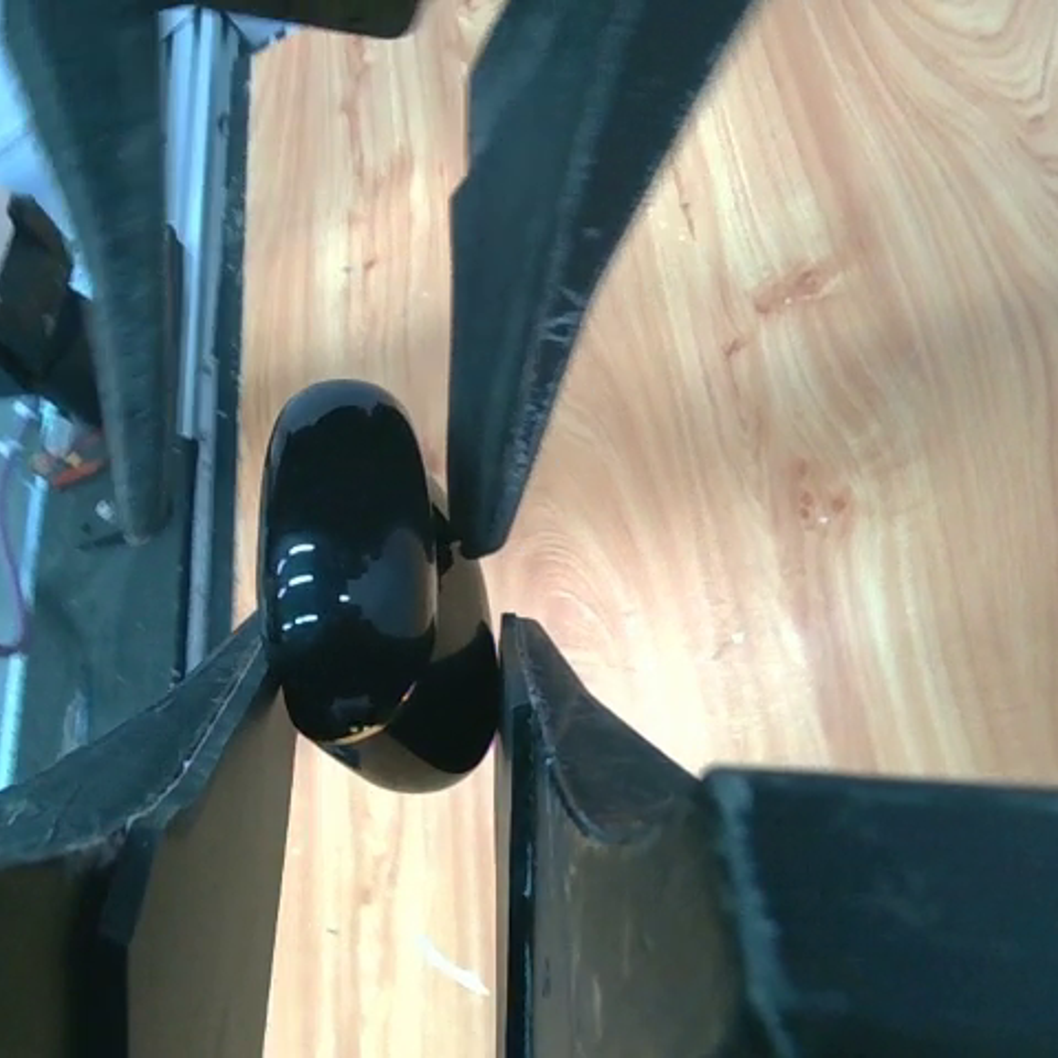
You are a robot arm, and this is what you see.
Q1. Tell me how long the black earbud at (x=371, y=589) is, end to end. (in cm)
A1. Probably 5.7 centimetres.

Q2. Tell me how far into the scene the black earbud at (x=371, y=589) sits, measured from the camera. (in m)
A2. Estimated at 0.112 metres.

